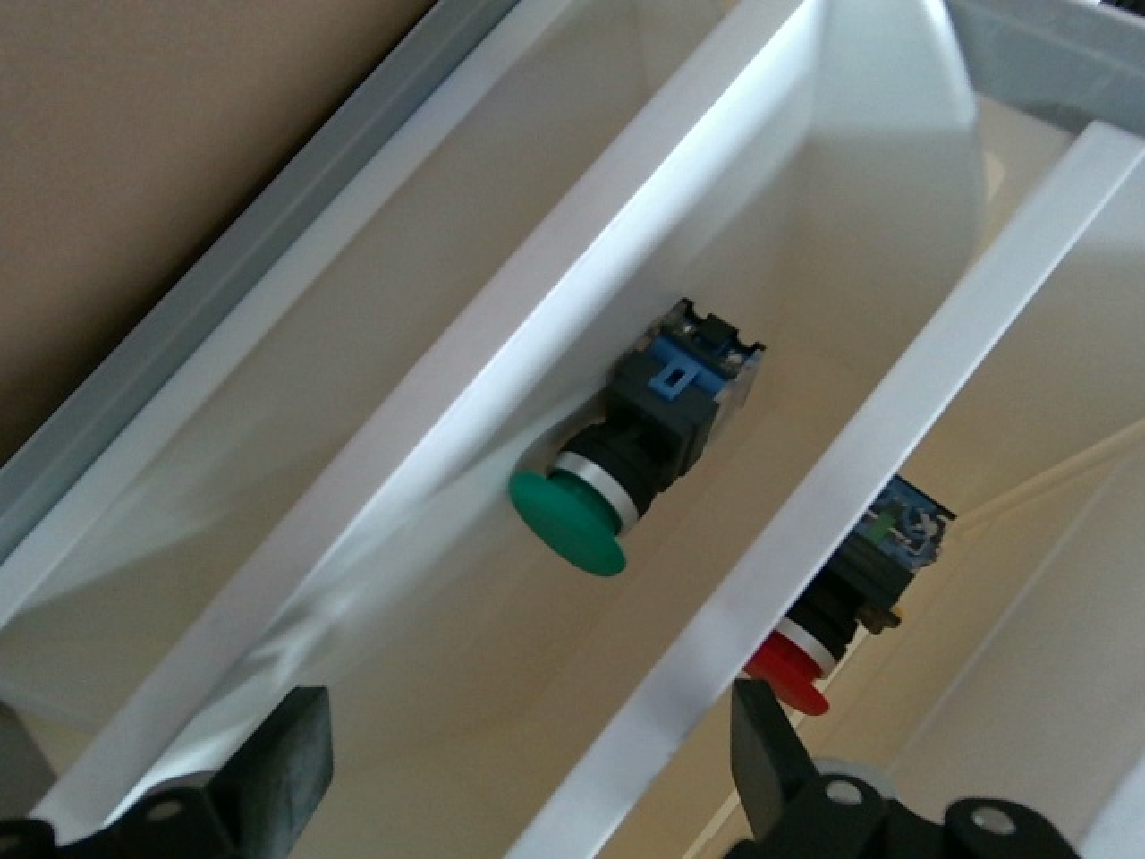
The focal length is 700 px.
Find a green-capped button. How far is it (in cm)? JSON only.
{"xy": [576, 514], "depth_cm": 18.9}
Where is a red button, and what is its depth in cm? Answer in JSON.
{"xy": [788, 666], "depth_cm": 23.0}
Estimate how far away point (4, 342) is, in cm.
15.2
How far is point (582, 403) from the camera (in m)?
0.20
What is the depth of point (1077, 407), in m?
0.24
